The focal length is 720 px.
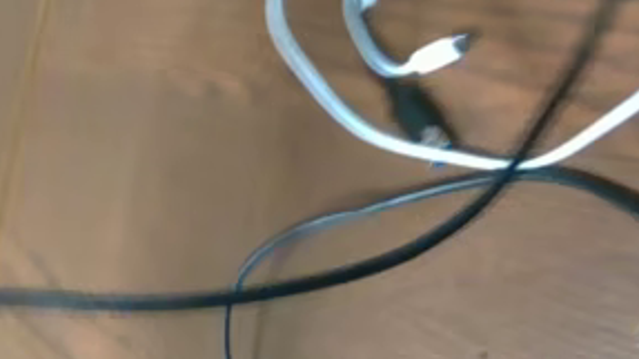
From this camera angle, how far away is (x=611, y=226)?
23.1 centimetres

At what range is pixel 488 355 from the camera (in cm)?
26.0

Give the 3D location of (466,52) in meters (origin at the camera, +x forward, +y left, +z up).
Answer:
(0.293, -0.059, 0.051)

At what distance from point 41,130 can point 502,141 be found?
61.4 cm

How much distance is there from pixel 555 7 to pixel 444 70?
5.5cm

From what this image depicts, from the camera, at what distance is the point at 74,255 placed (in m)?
0.620

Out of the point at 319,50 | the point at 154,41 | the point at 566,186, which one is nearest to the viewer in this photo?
the point at 566,186

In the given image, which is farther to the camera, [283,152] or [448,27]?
[283,152]

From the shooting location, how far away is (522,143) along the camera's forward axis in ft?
0.869

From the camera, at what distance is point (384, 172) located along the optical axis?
0.321 meters

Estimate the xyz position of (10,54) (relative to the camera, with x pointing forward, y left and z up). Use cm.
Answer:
(82.8, 35.9, 14.5)

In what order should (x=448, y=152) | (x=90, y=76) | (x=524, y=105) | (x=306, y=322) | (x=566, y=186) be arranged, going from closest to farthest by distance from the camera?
(x=566, y=186)
(x=524, y=105)
(x=448, y=152)
(x=306, y=322)
(x=90, y=76)

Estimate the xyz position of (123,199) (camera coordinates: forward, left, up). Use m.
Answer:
(0.553, 0.151, -0.015)

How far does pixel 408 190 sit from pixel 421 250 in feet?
0.090

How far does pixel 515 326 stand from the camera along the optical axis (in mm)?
254

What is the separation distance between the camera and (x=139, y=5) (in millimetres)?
595

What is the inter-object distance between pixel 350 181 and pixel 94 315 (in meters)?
0.311

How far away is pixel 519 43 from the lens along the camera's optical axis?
0.894 feet

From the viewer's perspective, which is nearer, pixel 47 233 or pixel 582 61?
pixel 582 61

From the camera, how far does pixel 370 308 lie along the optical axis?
0.313 meters

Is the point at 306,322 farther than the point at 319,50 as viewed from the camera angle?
No

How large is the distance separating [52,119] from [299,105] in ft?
1.436

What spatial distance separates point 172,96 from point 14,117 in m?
0.419
